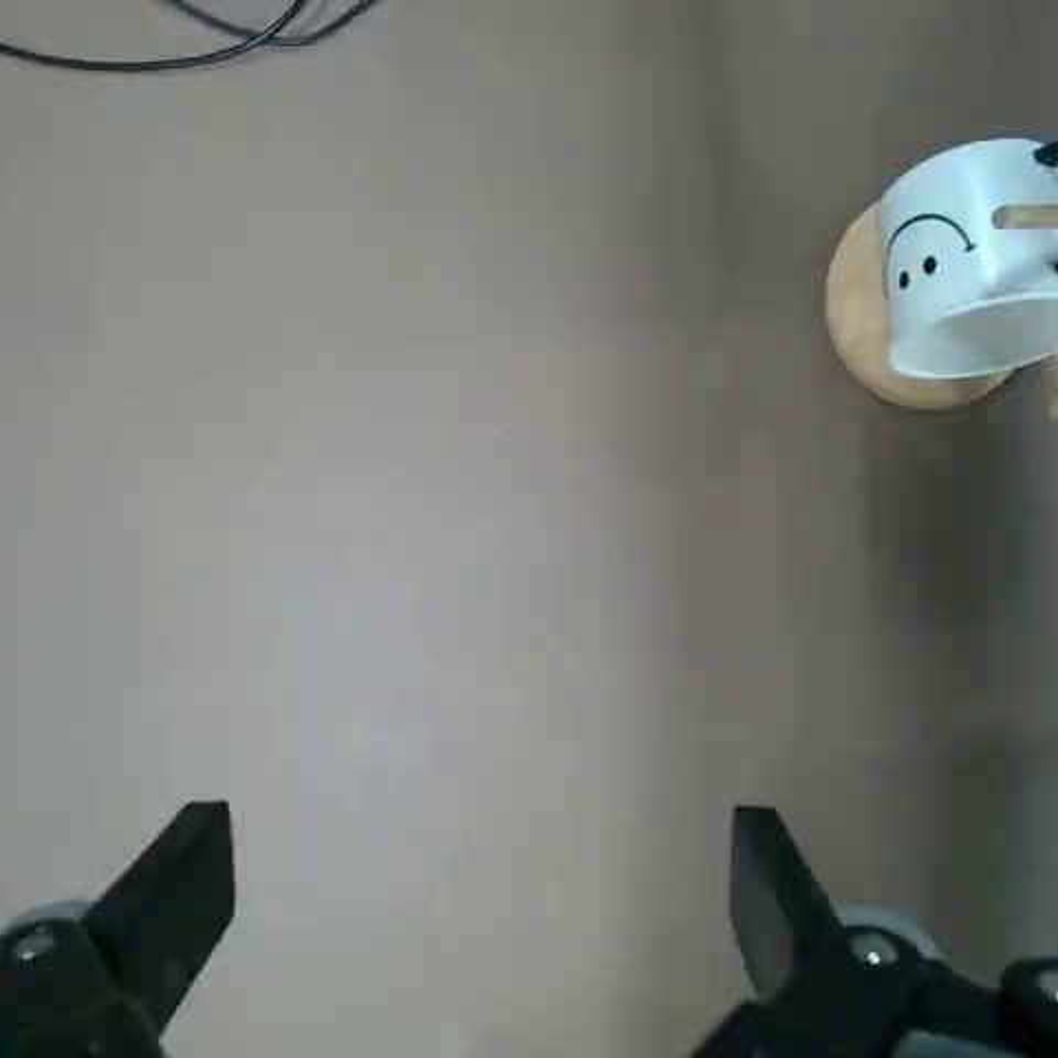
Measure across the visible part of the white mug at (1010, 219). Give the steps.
True size ≈ 10.9 cm
Edges: (1004, 138), (1022, 365)
Apparent size = √((1022 − 1004)² + (365 − 138)²) = 228 px
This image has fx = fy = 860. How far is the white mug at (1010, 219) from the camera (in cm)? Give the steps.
Distance from the camera = focal length × true size / apparent size = 860 × 10.9 / 228 = 41.1 cm
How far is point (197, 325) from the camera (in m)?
0.592
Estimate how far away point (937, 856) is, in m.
0.641
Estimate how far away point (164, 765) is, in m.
0.628
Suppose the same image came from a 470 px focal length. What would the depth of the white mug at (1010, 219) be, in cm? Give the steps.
Distance from the camera = focal length × true size / apparent size = 470 × 10.9 / 228 = 22.5 cm
